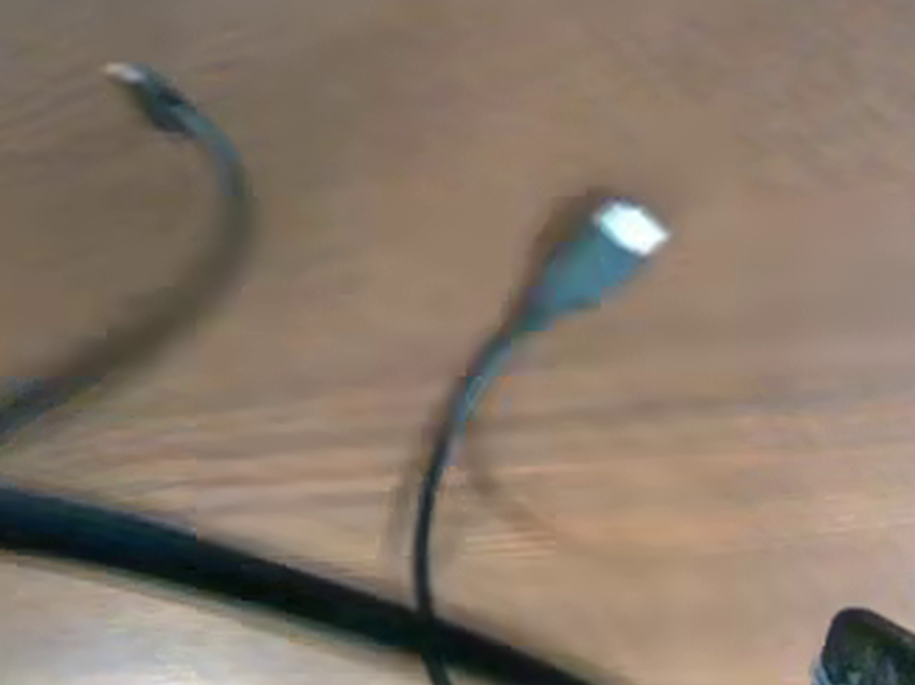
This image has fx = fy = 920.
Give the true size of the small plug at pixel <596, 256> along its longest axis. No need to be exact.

around 0.05m

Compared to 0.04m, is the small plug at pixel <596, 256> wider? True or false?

false

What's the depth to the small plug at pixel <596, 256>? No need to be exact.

around 0.30m

